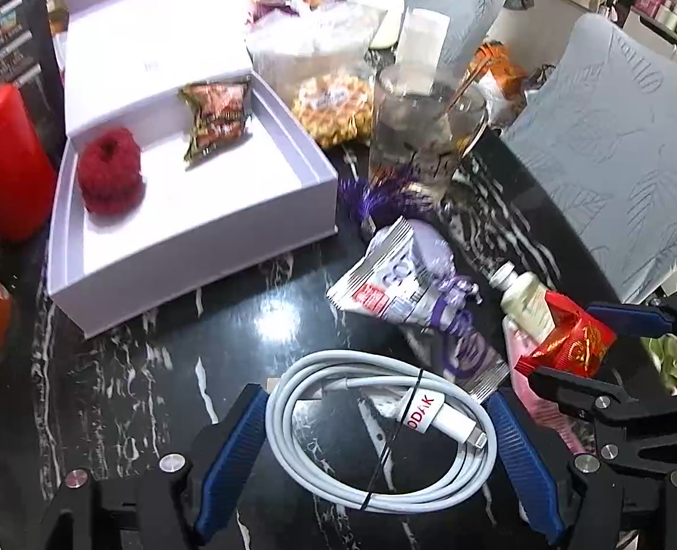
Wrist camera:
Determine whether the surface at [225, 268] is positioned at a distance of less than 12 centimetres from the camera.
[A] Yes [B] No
B

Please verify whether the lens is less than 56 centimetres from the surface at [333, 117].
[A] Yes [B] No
A

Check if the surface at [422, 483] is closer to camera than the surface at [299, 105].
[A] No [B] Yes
B

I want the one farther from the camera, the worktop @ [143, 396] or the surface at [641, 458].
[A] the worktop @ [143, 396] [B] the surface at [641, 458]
A

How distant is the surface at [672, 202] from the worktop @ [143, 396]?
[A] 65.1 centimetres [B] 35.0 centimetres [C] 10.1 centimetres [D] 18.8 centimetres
A

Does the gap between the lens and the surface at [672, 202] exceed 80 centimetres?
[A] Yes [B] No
B

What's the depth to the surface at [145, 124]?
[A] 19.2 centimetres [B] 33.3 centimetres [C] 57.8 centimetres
B

